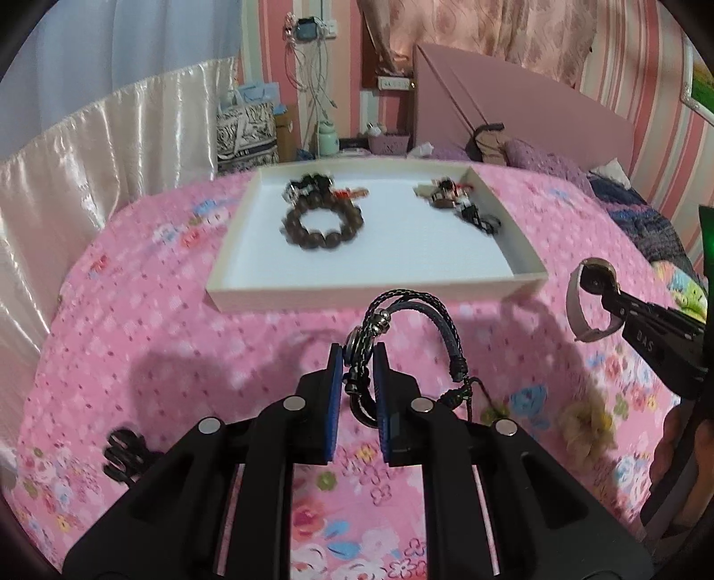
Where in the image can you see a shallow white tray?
(370, 296)

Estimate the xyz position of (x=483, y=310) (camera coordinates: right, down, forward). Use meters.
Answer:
(0.127, 0.025, 0.256)

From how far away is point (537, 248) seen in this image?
1.045ft

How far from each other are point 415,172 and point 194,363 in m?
0.407

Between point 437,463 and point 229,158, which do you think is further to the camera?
point 229,158

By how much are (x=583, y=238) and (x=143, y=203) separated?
802mm

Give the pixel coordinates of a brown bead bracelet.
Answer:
(323, 225)

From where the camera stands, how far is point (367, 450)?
0.568ft

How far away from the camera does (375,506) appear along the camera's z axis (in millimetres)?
144

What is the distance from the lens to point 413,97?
43.79 inches

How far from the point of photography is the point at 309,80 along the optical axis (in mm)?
1054

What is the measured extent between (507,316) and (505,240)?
0.119 m

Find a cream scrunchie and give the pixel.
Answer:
(587, 426)

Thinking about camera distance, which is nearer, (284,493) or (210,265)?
(284,493)

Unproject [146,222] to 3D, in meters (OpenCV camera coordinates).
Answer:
(-0.350, -0.106, 0.352)

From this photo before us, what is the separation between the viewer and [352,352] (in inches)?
4.66

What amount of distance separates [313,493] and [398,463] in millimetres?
136

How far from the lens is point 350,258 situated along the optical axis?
0.301 metres

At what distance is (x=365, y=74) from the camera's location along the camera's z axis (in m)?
1.051

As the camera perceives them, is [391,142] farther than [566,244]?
Yes

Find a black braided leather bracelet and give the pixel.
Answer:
(428, 308)
